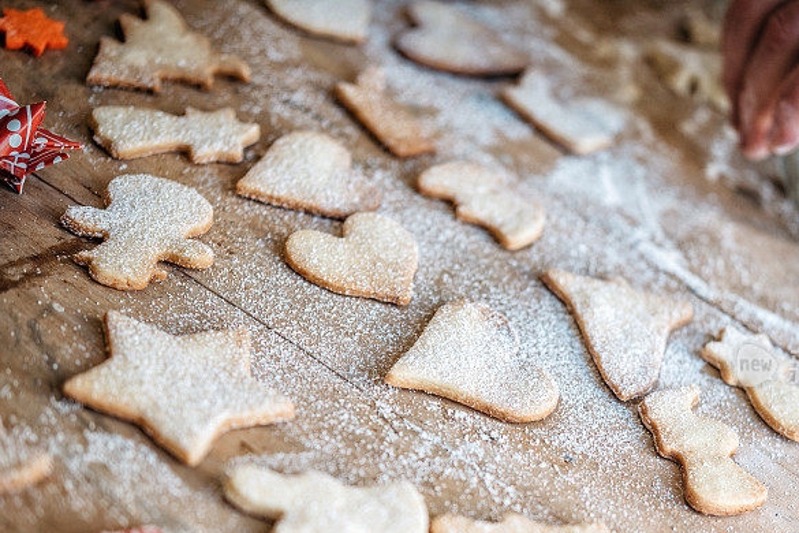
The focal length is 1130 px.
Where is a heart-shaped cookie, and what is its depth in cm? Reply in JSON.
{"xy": [358, 258], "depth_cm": 37.9}
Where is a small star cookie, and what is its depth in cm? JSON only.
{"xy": [179, 386], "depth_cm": 32.6}
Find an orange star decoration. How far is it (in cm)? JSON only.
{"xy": [30, 30], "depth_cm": 40.1}
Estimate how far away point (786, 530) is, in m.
0.35
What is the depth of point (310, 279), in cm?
37.2
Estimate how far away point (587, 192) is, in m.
0.45
